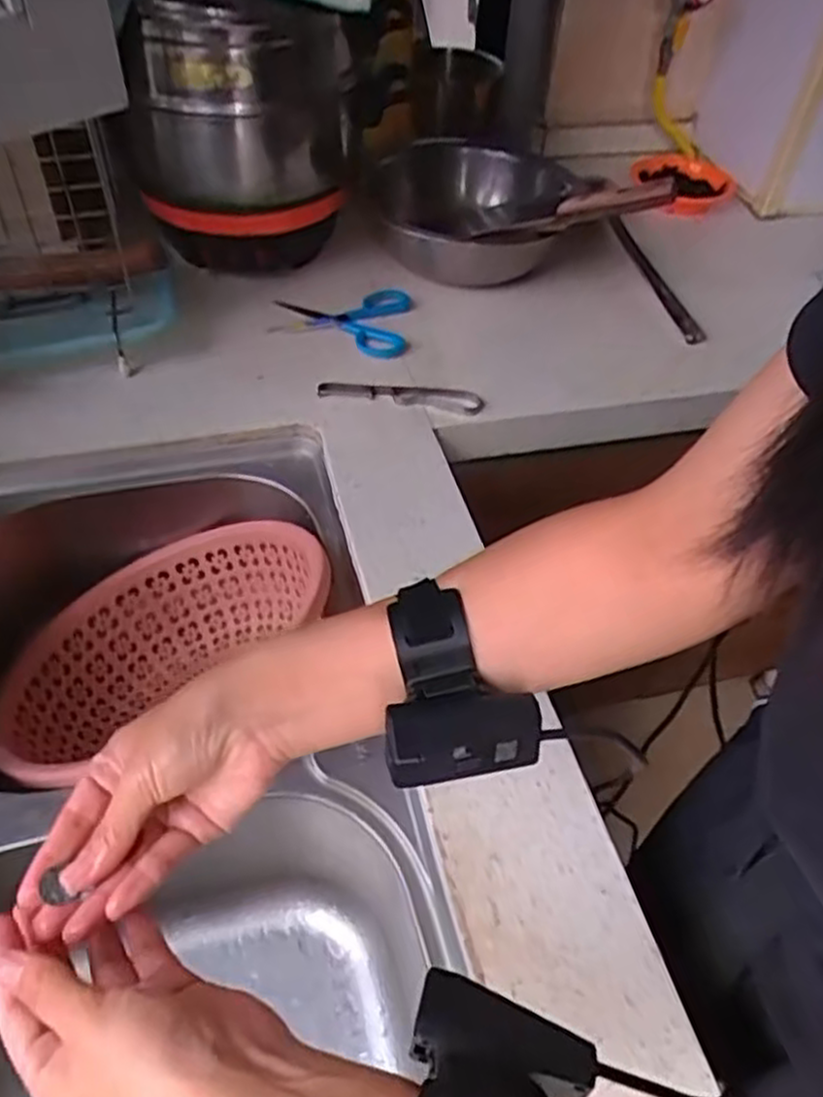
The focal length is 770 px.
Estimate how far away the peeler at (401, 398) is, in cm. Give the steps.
Opposite edges: (318, 384), (485, 405)
Actual span parallel to the image plane ≈ 17.0 cm
Span in the image = √((485 − 318)² + (405 − 384)²) = 168 px
Depth = focal length × actual span ÷ span in the image = 770 × 17.0 ÷ 168 = 77.9 cm
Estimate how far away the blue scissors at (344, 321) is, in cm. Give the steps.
Opposite edges: (281, 308), (406, 293)
Actual span parallel to the image plane ≈ 13.9 cm
Span in the image = √((406 − 281)² + (308 − 293)²) = 126 px
Depth = focal length × actual span ÷ span in the image = 770 × 13.9 ÷ 126 = 84.9 cm
